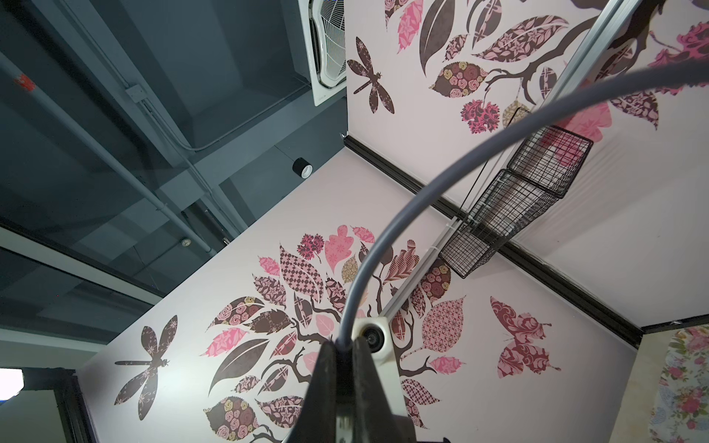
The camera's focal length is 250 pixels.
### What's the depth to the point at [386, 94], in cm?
~72.3 centimeters

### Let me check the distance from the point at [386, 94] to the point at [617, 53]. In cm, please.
~46.8 centimeters

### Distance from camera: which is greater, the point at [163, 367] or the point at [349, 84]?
The point at [349, 84]

